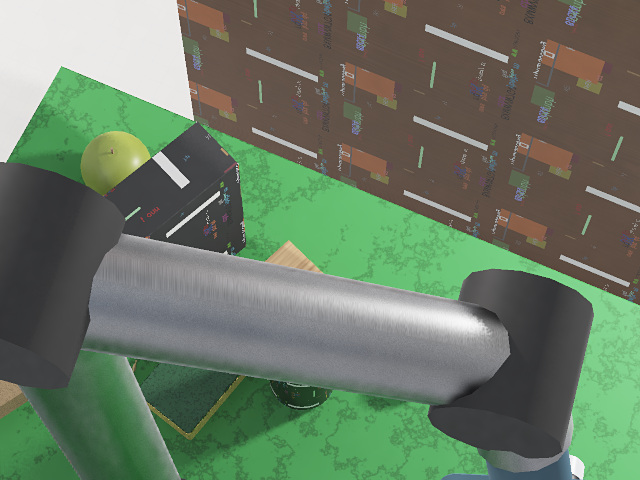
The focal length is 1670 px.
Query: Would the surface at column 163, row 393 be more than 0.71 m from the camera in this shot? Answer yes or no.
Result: Yes
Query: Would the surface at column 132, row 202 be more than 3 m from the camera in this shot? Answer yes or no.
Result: No
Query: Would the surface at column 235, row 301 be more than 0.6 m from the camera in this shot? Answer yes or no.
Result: Yes
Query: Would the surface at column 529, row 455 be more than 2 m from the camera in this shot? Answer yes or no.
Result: No
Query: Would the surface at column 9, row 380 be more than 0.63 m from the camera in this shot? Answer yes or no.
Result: Yes
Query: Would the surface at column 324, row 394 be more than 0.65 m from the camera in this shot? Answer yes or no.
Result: Yes
